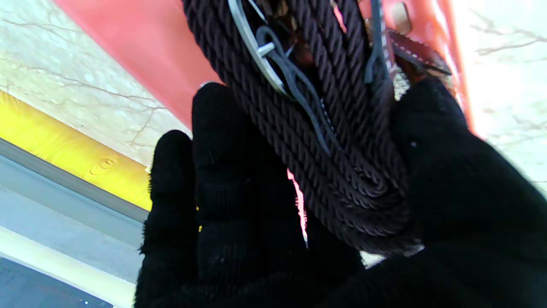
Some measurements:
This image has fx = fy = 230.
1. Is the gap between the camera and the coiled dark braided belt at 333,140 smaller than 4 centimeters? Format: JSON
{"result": false}
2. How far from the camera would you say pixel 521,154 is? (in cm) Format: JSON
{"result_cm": 16.6}
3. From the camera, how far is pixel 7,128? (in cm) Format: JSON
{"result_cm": 31.2}
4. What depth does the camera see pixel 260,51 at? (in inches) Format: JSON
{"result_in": 2.9}
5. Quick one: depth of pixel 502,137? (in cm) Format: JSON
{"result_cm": 16.0}
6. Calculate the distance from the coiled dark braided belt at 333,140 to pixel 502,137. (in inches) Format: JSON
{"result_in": 6.2}
